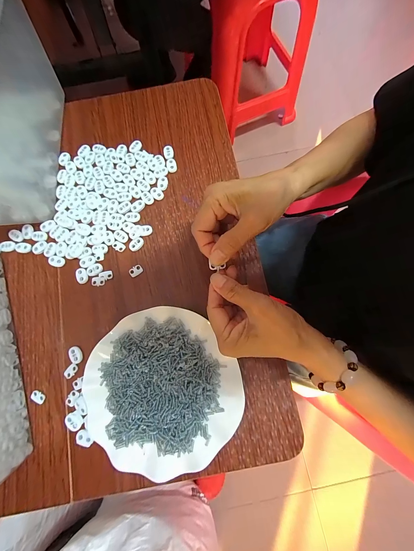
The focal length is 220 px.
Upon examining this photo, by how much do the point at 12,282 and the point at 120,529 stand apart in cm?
56.1

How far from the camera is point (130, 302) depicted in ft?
1.028

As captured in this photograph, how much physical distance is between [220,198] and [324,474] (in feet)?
3.008

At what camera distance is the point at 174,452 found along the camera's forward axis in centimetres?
25.8

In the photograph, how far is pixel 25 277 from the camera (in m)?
0.333

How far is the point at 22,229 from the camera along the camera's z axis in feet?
1.101

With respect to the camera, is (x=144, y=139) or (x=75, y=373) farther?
(x=144, y=139)

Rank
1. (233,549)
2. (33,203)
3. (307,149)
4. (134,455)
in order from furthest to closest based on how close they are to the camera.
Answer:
(307,149) > (233,549) > (33,203) > (134,455)

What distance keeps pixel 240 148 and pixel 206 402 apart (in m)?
0.966

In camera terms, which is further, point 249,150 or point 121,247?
point 249,150

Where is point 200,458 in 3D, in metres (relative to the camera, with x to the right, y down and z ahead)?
(-0.008, 0.205, 0.251)

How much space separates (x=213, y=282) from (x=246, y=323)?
5.3cm

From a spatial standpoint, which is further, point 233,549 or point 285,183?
point 233,549

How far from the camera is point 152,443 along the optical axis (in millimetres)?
264

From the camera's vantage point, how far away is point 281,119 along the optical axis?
95.8cm

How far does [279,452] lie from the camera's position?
0.895ft

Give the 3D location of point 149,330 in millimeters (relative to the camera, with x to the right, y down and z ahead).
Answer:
(-73, 70, 286)

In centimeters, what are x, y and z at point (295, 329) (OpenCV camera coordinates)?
(8.0, 4.9, 20.2)

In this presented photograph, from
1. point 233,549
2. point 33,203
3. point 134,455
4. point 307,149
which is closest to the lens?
point 134,455

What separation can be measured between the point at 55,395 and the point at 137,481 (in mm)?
149

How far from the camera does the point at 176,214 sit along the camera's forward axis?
0.340m

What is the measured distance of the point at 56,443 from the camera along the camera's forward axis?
286 millimetres

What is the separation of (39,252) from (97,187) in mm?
129
